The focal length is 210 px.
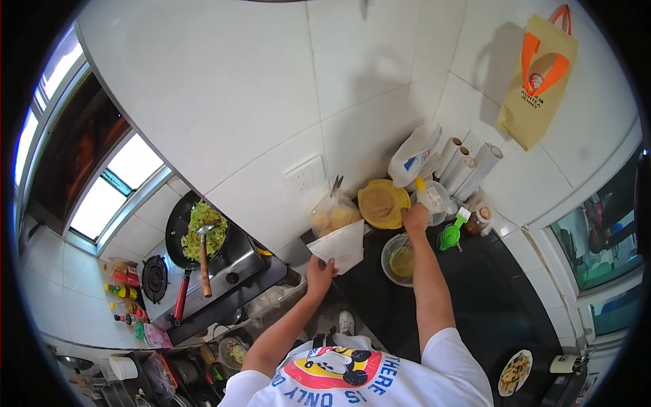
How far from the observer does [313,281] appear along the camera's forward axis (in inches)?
18.61

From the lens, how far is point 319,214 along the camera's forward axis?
22.67 inches

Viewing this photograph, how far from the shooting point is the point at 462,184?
61.3cm

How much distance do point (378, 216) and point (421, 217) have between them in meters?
0.130

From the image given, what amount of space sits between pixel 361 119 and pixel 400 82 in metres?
0.126

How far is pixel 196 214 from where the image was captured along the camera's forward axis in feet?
2.453

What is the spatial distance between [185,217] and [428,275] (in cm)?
86.3

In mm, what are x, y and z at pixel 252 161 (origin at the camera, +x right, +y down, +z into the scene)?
(-132, -75, 321)

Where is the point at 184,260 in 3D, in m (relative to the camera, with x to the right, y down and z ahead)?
(-0.579, 0.210, 0.642)

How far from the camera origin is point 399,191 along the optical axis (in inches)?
24.19

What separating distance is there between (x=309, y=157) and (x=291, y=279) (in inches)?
36.20

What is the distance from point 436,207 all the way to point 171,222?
1011 millimetres

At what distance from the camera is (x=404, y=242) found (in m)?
0.607

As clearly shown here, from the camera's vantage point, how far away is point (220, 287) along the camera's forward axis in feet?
2.307

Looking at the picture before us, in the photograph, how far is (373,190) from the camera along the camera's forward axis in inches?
24.12

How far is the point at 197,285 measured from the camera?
2.231 feet

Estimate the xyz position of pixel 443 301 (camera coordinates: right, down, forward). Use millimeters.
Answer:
(217, 185, 336)

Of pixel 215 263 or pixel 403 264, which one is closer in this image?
pixel 403 264

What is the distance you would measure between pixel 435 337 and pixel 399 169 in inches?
15.94
